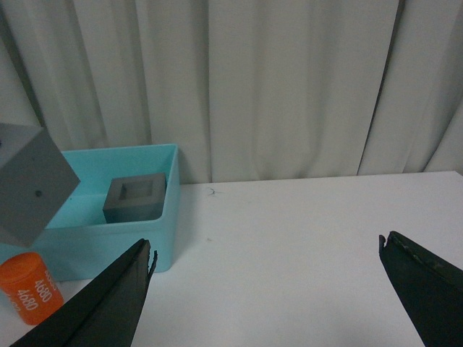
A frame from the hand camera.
To make the square-recess cube at (135, 198) bump the orange cylinder at (27, 285) by a sideways shove, should the shove go leftward or rightward, as the camera sees it?
leftward
Packing a shelf left to right in the order shown in the photo, does the orange cylinder at (27, 285) go in after or before the square-recess cube at (135, 198)?
before
